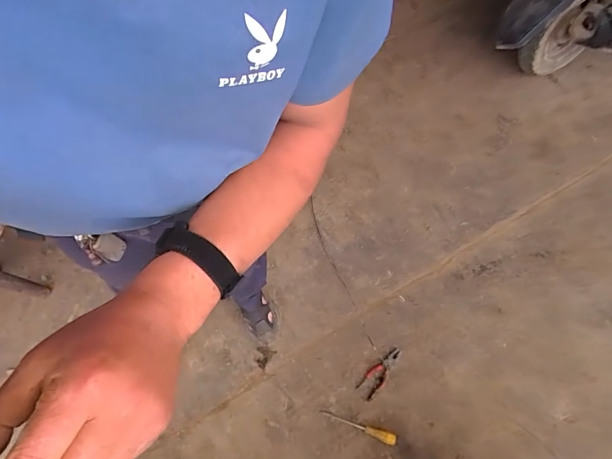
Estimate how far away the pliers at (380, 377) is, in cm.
135.7
